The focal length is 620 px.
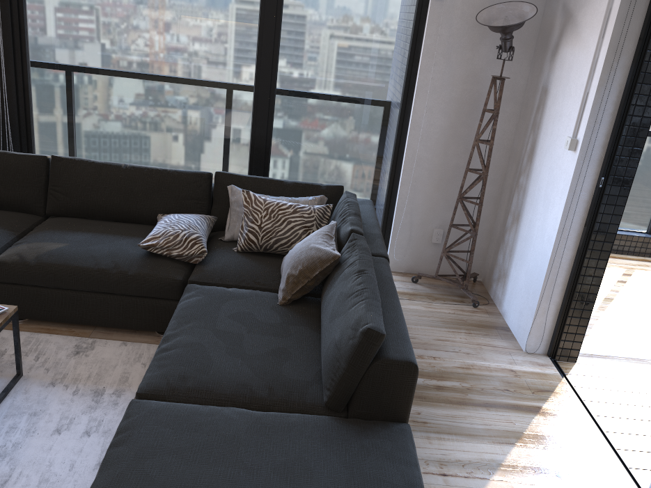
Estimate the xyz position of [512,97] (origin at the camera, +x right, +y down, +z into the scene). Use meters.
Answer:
(1.18, -0.93, 3.97)

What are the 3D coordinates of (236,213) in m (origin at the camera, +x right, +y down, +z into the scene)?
(-0.51, -0.17, 3.52)

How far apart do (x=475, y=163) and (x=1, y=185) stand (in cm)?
295

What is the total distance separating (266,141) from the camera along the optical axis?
4.11 m

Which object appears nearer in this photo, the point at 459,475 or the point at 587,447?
the point at 459,475

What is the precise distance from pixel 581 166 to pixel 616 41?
59cm

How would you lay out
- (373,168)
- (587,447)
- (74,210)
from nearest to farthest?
(587,447), (74,210), (373,168)

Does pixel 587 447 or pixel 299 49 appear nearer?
pixel 587 447

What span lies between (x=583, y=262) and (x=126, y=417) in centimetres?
243

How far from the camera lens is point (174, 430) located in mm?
1956

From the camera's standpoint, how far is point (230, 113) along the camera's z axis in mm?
4062

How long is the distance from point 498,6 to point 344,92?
41.0 inches

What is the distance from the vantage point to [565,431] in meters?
2.83

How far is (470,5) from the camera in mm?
3772

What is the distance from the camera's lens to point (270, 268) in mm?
3229

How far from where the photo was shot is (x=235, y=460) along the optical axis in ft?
6.07

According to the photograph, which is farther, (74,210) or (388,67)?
(388,67)

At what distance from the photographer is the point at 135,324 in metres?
3.13

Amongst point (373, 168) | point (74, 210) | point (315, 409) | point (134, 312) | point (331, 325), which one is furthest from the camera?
point (373, 168)

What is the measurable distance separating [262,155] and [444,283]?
1.52 meters

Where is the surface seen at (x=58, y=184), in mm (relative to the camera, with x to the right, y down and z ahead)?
(-1563, -346, 3599)

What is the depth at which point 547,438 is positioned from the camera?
9.07 feet

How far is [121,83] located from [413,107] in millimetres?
1886
